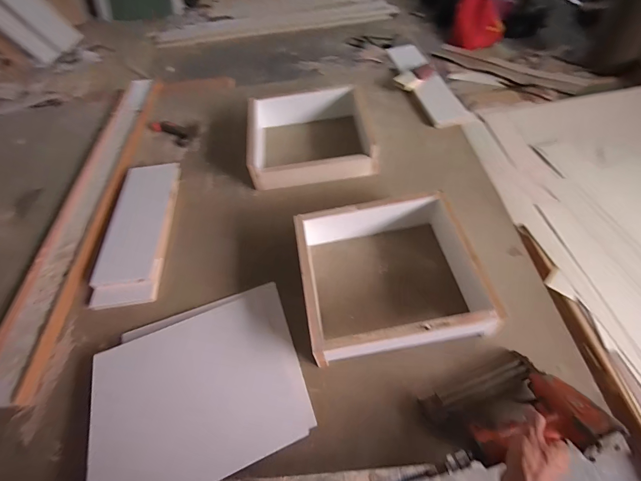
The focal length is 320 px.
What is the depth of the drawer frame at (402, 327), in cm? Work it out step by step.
Endpoints: (302, 292), (478, 258)
True span ≈ 37.2 cm
Apparent span = √((478 − 302)² + (292 − 258)²) = 179 px
Distance from the camera = focal length × true span ÷ apparent span = 320 × 37.2 ÷ 179 = 66.5 cm
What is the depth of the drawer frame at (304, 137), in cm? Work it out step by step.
Endpoints: (246, 146), (371, 129)
True span ≈ 37.4 cm
Apparent span = √((371 − 246)² + (146 − 129)²) = 126 px
Distance from the camera = focal length × true span ÷ apparent span = 320 × 37.4 ÷ 126 = 95.0 cm
